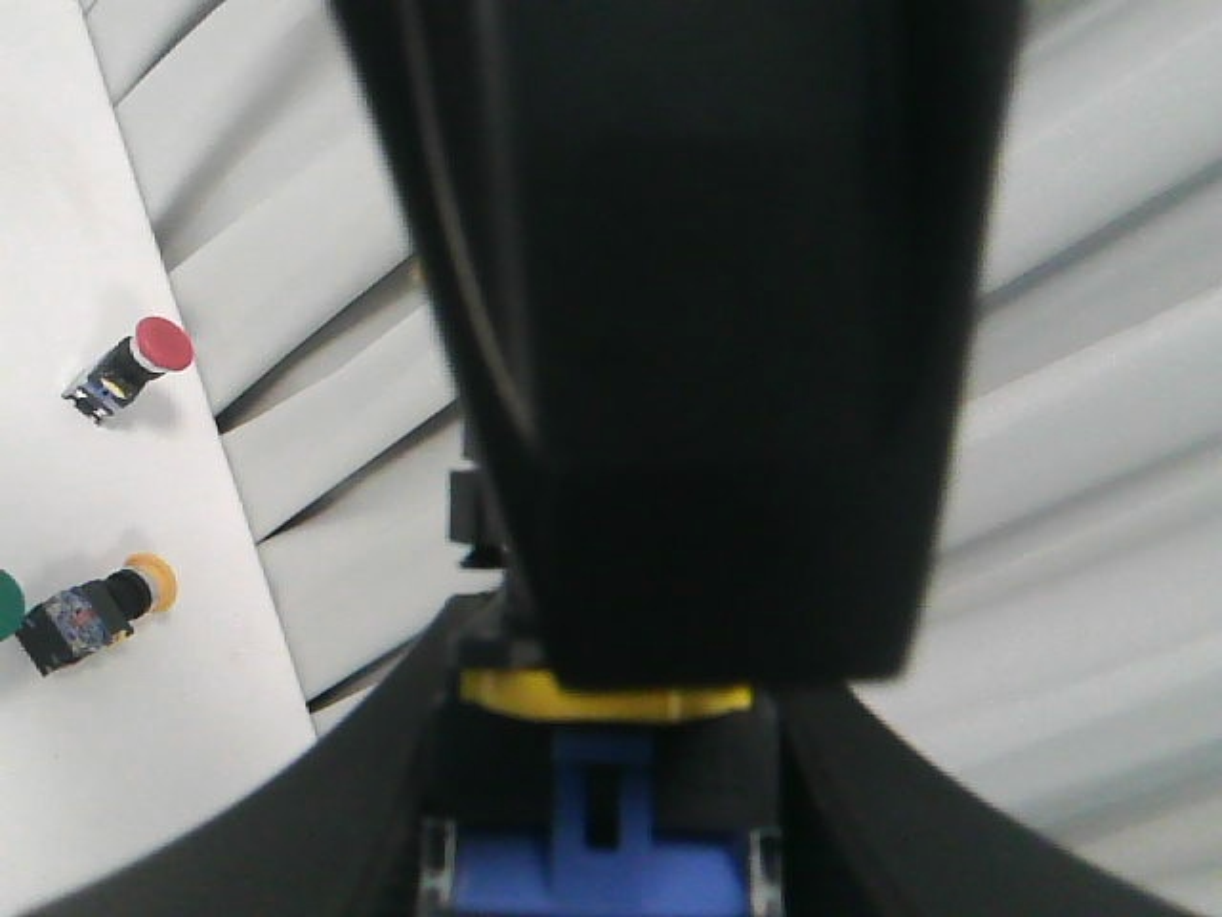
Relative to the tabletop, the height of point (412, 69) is 0.463 metres.
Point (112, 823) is 0.000 metres above the tabletop.
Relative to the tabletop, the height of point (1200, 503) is 0.549 metres.
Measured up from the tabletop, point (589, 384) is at 0.462 metres.
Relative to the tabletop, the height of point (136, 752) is 0.000 metres.
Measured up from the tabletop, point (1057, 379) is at 0.518 metres.
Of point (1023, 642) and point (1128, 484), point (1023, 642) is lower.
